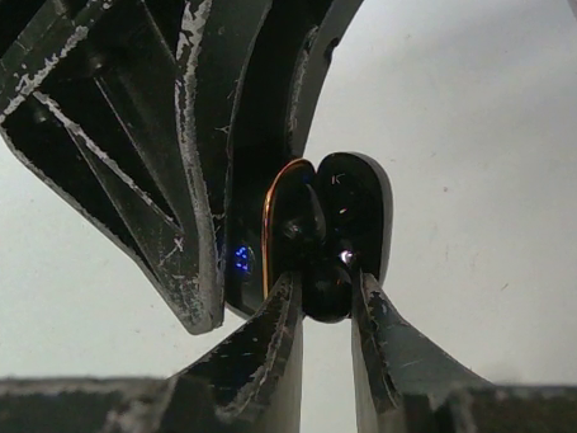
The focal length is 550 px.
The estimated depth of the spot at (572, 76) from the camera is 21.6 inches.
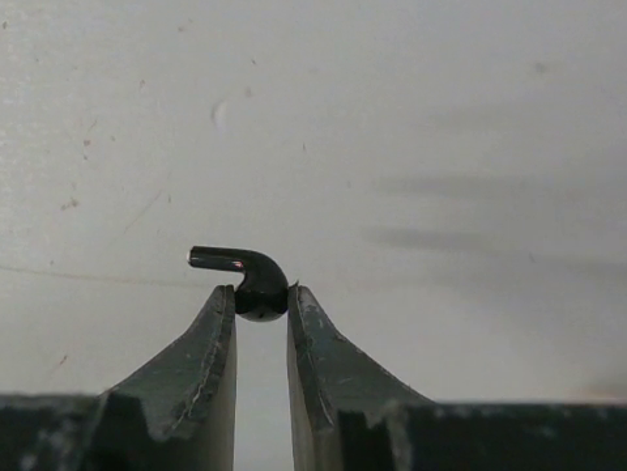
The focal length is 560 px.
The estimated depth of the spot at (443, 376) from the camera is 8.1 inches.
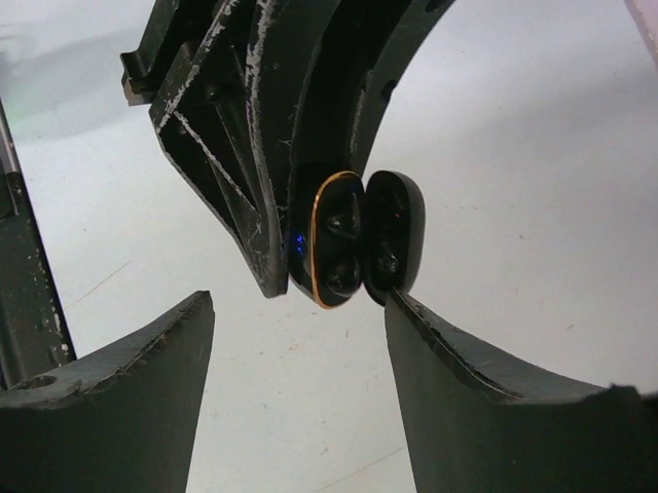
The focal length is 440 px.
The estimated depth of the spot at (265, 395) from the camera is 16.1 inches.
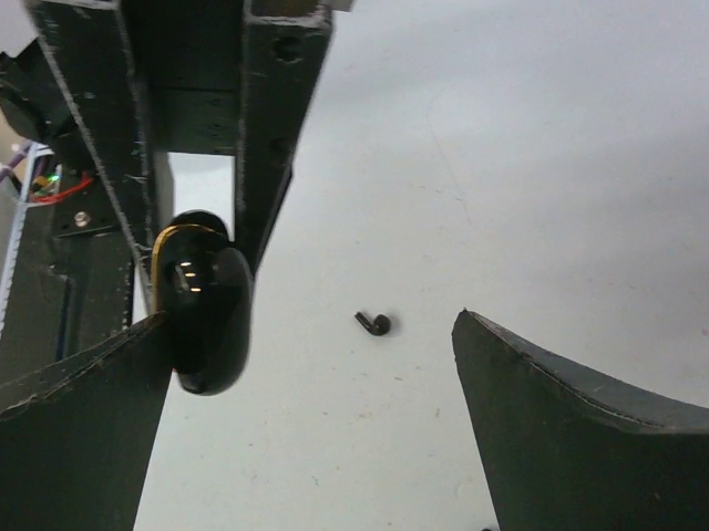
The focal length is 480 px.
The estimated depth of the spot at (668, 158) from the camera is 17.9 inches.
